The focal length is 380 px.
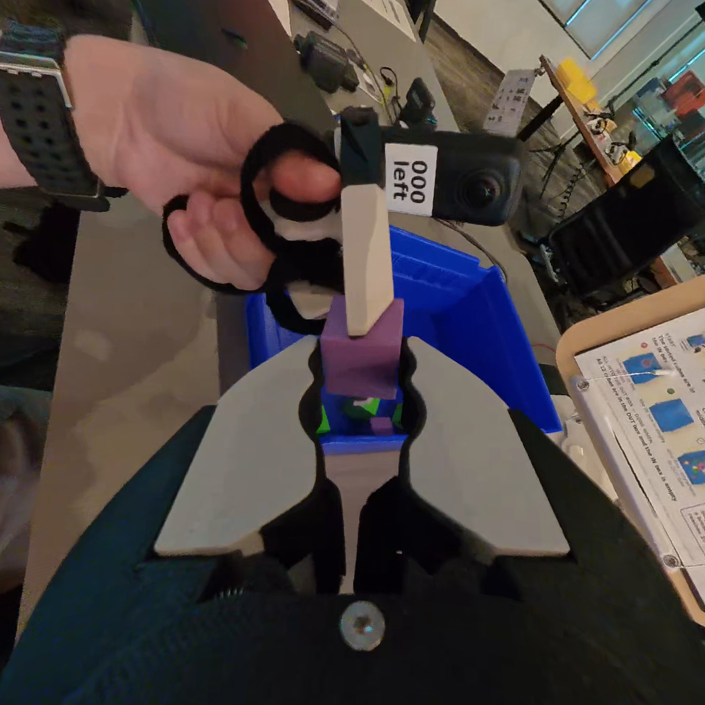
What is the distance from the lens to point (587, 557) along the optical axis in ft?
0.20

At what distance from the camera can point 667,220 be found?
64.92 inches

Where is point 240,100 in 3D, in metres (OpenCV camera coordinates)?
(-0.046, -0.106, 0.165)

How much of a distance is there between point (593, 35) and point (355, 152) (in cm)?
687.2

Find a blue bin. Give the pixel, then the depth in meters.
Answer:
(487, 321), 0.460 meters

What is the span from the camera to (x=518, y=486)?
7.2cm

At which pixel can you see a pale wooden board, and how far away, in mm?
(580, 336), 456 mm

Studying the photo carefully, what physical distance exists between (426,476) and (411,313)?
1.415ft

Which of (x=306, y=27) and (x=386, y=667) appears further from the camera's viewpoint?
(x=306, y=27)

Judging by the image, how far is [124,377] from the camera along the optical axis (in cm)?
28.0

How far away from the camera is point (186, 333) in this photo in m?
0.32

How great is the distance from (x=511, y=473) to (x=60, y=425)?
0.28 metres

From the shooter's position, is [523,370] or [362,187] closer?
[362,187]

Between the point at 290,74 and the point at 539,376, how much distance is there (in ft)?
1.98

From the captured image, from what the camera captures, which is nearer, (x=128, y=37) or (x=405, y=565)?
(x=405, y=565)

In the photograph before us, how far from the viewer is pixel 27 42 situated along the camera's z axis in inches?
6.84

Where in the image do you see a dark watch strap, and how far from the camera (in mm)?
[38, 112], 174 mm

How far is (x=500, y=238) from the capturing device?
829 millimetres

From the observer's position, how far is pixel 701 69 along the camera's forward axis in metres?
4.90

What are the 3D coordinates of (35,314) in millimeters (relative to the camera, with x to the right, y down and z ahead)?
(-750, -87, 923)
